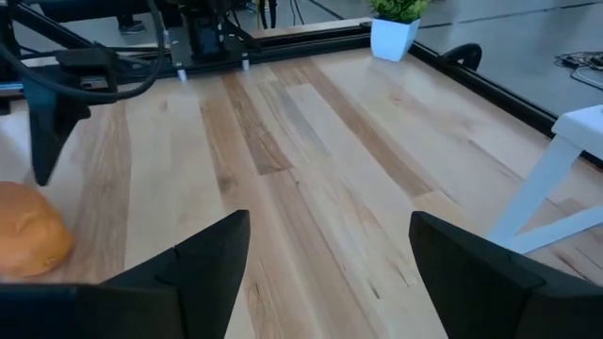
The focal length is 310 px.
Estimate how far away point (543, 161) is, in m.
0.181
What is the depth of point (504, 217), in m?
0.216
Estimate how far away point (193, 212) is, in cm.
29.0
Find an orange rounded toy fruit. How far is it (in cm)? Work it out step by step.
Pixel: (36, 241)
Edges: (36, 190), (36, 274)
Span in the image = 274 − 190 = 84 px
Actual span ≈ 6.4 cm
Distance = focal length × actual span / span in the image = 310 × 6.4 / 84 = 23.6 cm
